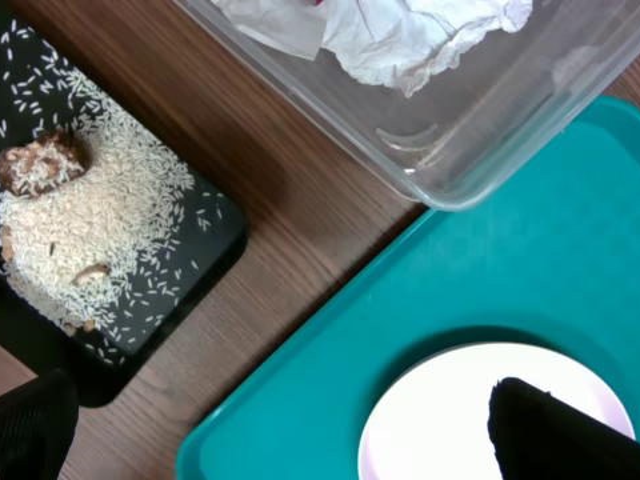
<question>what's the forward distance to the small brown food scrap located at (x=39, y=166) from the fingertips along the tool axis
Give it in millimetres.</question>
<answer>Approximately 206 mm.</answer>
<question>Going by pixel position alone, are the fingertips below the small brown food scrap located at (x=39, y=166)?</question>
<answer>Yes.</answer>
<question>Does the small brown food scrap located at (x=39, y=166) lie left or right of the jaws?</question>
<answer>left</answer>
